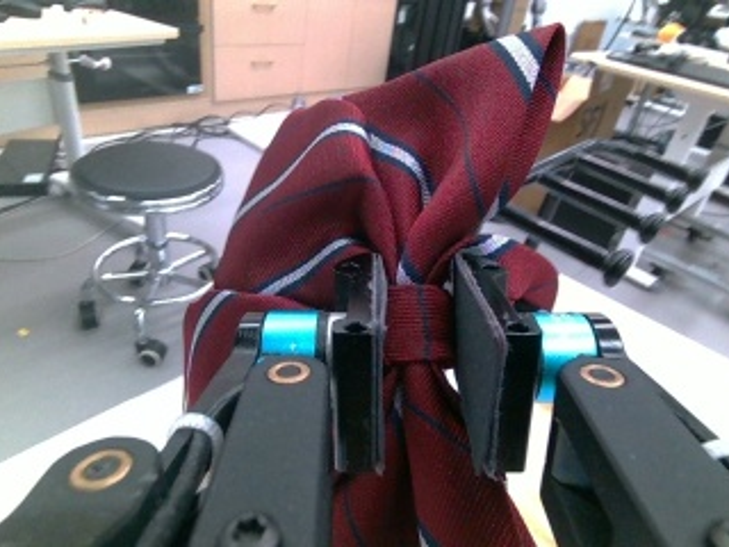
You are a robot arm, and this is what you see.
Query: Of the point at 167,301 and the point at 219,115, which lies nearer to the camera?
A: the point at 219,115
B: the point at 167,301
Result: B
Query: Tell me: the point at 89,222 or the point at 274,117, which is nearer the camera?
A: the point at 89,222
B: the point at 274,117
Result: A
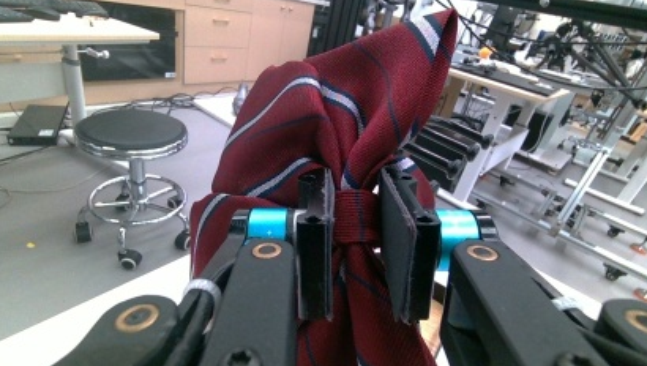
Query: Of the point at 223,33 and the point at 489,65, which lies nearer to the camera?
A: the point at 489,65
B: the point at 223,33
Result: A
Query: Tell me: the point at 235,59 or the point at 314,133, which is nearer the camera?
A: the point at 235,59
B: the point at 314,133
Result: B
